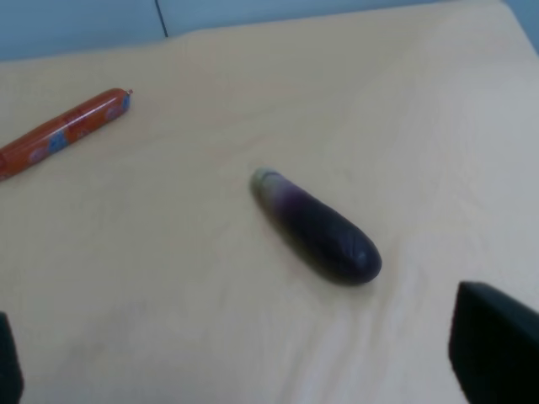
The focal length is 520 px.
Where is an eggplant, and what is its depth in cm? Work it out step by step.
Location: (318, 225)
Edges: (297, 248), (329, 206)
Size in the image = √((329 - 297)² + (248 - 206)²) = 53 px
Real size ≈ 4.5 cm
Distance = focal length × real size / size in the image = 520 × 4.5 / 53 = 44.2 cm
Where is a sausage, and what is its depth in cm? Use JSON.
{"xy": [61, 132], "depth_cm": 52.7}
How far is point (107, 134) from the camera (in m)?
0.550
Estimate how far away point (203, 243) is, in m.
0.454
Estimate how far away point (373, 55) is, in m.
0.588
